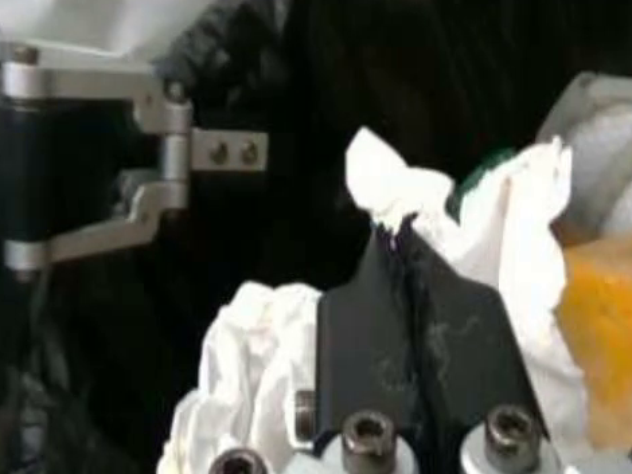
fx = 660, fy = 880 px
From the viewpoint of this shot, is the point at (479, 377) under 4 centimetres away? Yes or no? No.
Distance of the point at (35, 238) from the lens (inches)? 8.3 inches.
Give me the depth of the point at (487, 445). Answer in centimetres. 9.0 centimetres.
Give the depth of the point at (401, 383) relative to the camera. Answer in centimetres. 10.4 centimetres.
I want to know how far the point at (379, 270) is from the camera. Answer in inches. 5.1 inches.
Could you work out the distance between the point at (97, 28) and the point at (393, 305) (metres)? 0.253 metres.
